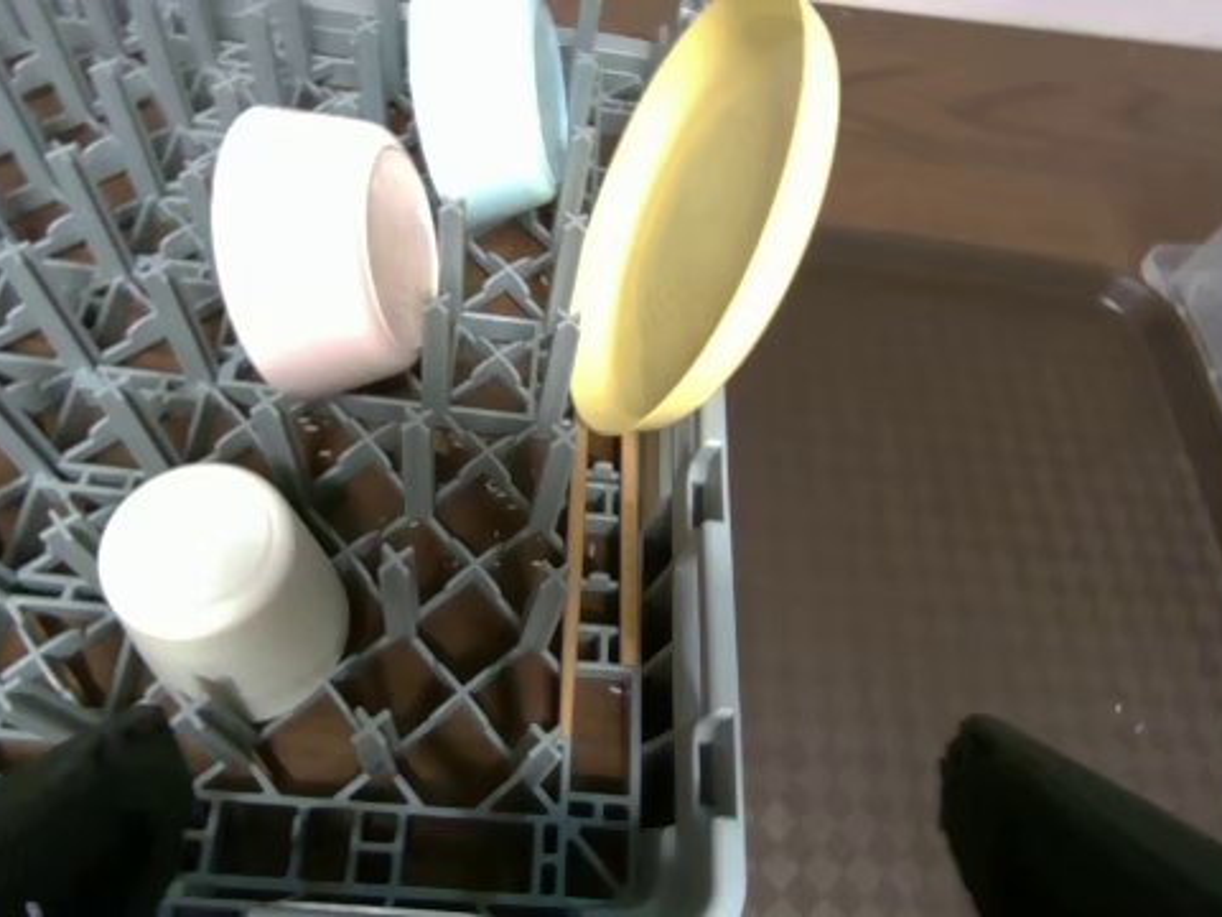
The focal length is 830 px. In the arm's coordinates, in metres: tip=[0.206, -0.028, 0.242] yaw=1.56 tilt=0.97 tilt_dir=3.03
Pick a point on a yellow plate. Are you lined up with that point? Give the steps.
Yellow plate: at (719, 174)
Where the gripper would land if lowered vertically: (463, 863)
Gap right in the image ≈ 0.085 m
Gap up in the image ≈ 0.255 m
Image right, in the arm's axes = (cos(yaw), sin(yaw)) = (cos(1.56), sin(1.56)) = (0.011, 1.000)
Image up, in the arm's axes = (-sin(yaw), cos(yaw)) = (-1.000, 0.011)
Move = gap right × image right + gap up × image up = 0.085 × (0.011, 1.000) + 0.255 × (-1.000, 0.011) = (-0.254, 0.088) m
Target = tip + move = (0.206, -0.028) + (-0.254, 0.088) = (-0.048, 0.060) m
Length of the move = √((-0.254)² + 0.088²) = 0.269 m
Lined up (within 0.02 m)? 0.269 ≥ 0.02, so no
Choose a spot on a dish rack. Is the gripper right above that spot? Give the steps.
Dish rack: at (16, 340)
Where the gripper would land if lowered vertically: (463, 863)
Gap right in the image ≈ -0.221 m
Gap up in the image ≈ 0.217 m
Image right, in the arm's axes = (cos(yaw), sin(yaw)) = (cos(1.56), sin(1.56)) = (0.011, 1.000)
Image up, in the arm's axes = (-sin(yaw), cos(yaw)) = (-1.000, 0.011)
Move = gap right × image right + gap up × image up = -0.221 × (0.011, 1.000) + 0.217 × (-1.000, 0.011) = (-0.219, -0.219) m
Target = tip + move = (0.206, -0.028) + (-0.219, -0.219) = (-0.013, -0.247) m
Length of the move = √((-0.219)² + (-0.219)²) = 0.310 m
Lined up (within 0.02 m)? 0.310 ≥ 0.02, so no
